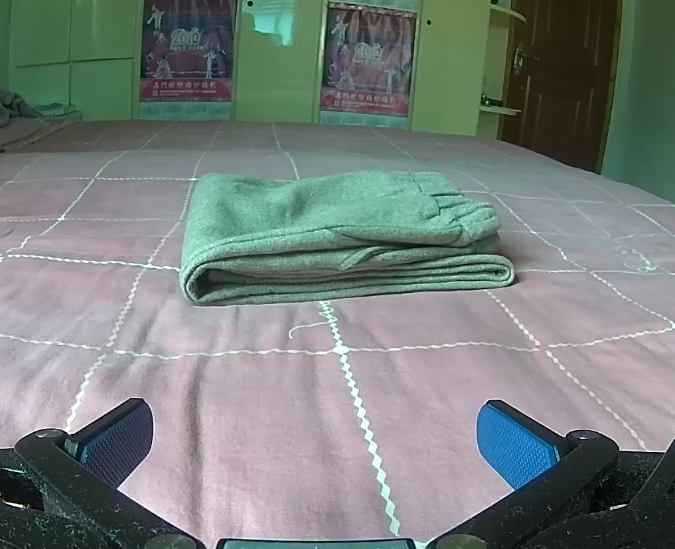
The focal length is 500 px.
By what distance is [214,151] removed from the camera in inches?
34.81

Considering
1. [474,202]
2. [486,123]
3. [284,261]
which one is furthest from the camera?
[486,123]

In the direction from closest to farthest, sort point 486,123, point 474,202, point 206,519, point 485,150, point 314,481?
point 206,519
point 314,481
point 474,202
point 485,150
point 486,123

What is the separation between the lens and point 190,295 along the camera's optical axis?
35.1 cm

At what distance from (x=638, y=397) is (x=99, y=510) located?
310mm

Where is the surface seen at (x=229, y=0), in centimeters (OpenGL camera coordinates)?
(-43.0, 112.1, -176.2)

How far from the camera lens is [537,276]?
18.40 inches

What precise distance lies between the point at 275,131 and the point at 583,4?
2.466 m

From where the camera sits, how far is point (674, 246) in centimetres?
62.3

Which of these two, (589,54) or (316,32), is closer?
(316,32)

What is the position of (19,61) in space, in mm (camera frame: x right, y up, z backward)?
(-1342, 921, -1645)

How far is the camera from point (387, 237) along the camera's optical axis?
0.394 metres

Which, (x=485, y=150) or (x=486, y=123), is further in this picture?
(x=486, y=123)

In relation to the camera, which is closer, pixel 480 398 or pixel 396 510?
pixel 396 510

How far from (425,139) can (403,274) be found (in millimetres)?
1008

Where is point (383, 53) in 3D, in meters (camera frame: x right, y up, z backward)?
(0.206, 0.952, -1.979)

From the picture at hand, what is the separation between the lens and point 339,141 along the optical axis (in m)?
1.098

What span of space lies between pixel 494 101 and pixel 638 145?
1.044 meters

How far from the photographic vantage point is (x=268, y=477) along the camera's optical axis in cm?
20.1

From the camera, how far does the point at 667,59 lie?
90.43 inches

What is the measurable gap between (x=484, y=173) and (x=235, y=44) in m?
1.400

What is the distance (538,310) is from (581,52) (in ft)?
9.606

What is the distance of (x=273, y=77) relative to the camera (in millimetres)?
1933
